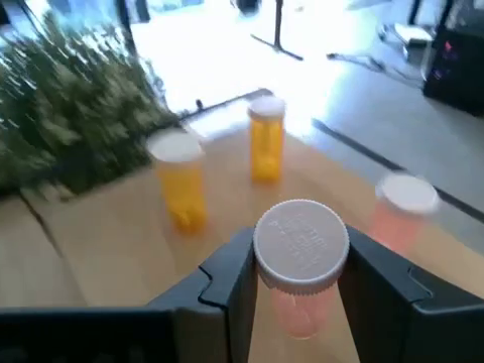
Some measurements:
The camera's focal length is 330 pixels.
Operator: In this image, is the white cap seen at (300, 238) narrower than 0.06 m? (Y/N)
Robot: Y
Operator: Tell me: the white cap seen at (300, 238) or the light pink bottle seen at (408, 198), which is nearer the camera?
Robot: white cap
